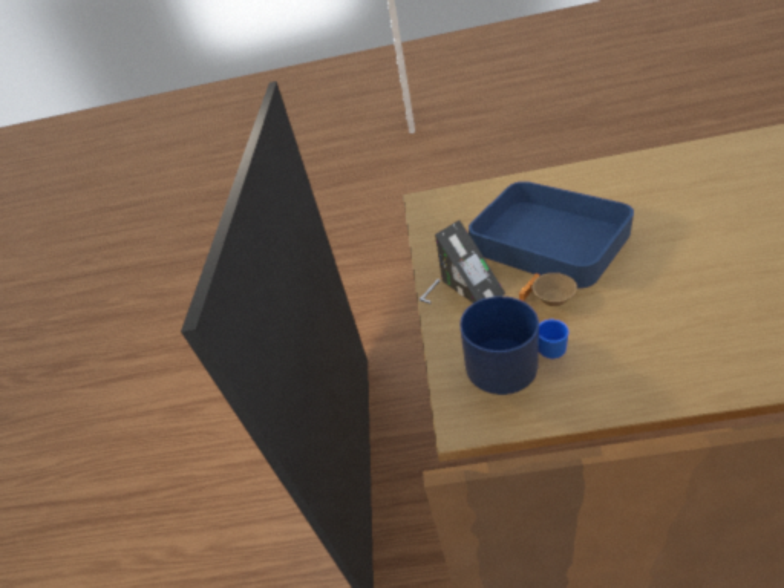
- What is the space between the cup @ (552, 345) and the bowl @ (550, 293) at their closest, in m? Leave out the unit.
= 0.067
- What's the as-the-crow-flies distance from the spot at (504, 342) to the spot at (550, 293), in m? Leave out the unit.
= 0.171
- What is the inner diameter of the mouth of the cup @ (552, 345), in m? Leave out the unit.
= 0.052
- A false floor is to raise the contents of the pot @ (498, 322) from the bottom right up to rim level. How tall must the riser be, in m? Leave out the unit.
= 0.116
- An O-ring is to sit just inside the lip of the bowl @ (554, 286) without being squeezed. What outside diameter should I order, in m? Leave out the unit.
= 0.083
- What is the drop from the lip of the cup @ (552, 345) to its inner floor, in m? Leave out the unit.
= 0.047
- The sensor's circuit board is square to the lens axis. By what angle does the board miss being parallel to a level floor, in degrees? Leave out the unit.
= 49
